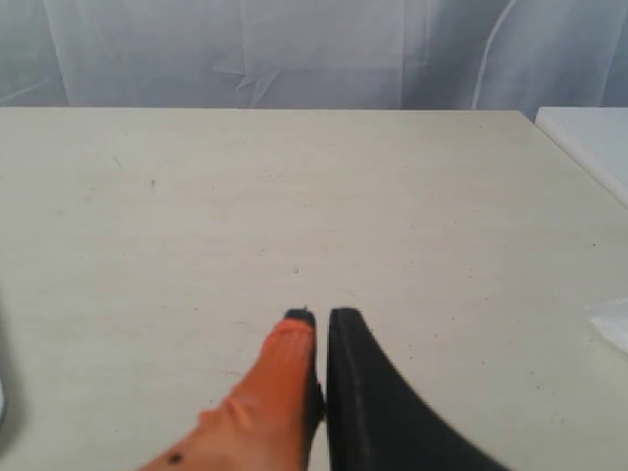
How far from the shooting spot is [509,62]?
29.98 inches

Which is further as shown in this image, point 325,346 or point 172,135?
point 172,135

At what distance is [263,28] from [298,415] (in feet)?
2.305

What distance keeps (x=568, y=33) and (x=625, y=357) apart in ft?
1.762

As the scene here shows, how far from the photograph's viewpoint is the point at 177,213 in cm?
47.7

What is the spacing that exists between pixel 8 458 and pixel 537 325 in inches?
12.91

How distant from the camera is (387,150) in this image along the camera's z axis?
59.3 centimetres

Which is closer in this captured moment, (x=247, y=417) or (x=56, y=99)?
(x=247, y=417)

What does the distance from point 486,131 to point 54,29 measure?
555mm

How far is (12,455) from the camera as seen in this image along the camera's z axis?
0.294m

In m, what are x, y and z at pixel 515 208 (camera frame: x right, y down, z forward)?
(0.187, -0.025, 0.508)

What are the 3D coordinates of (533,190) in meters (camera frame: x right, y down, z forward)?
(0.216, -0.044, 0.538)

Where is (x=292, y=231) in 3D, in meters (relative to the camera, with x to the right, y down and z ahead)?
(-0.018, -0.004, 0.464)

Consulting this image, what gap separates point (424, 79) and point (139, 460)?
2.072 ft

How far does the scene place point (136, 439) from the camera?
0.304 metres

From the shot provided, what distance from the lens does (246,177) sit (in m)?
0.532

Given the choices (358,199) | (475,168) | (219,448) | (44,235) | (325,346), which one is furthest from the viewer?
(475,168)

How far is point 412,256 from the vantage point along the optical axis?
442 millimetres

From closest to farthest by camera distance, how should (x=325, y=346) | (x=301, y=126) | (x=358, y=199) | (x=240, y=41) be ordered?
(x=325, y=346) < (x=358, y=199) < (x=301, y=126) < (x=240, y=41)

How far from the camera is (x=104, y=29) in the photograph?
70.3cm

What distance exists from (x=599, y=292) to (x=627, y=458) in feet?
0.469

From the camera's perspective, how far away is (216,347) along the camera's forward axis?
357 millimetres

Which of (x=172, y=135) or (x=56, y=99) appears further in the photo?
(x=56, y=99)
